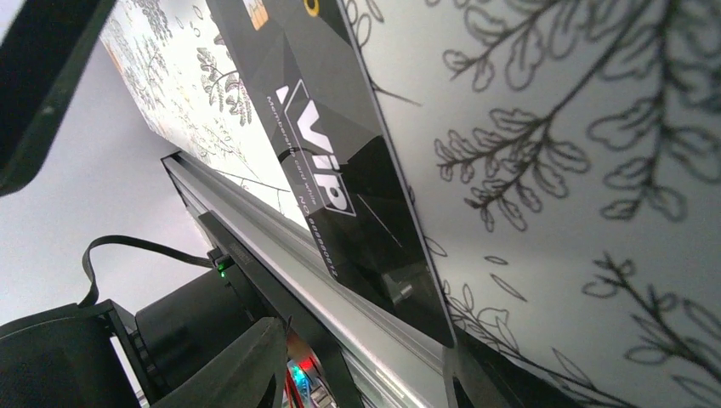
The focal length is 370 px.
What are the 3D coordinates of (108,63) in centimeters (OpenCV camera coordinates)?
(-28.1, -15.9, 40.0)

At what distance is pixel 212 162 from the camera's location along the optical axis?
0.192 meters

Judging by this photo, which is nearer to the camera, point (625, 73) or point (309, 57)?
point (625, 73)

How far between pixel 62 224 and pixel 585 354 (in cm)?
52.2

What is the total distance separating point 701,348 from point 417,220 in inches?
1.47

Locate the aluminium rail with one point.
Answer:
[340, 289]

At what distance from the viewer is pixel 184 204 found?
1.576 feet

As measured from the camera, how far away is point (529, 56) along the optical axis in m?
0.033

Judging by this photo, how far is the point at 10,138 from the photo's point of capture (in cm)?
7.3

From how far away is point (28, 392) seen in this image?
15.1 centimetres

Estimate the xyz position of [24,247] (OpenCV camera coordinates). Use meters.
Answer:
(-0.372, 0.045, 0.398)

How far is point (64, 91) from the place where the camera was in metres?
0.077

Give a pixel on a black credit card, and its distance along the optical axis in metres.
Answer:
(340, 170), 0.073 metres

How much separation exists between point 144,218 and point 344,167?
47.8cm

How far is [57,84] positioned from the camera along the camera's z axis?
74mm

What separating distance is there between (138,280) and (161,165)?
156mm

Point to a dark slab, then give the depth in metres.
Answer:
(43, 85), 0.073 metres

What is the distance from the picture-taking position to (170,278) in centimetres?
50.0

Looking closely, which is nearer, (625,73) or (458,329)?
(625,73)

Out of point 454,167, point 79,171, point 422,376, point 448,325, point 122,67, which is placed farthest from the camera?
point 79,171
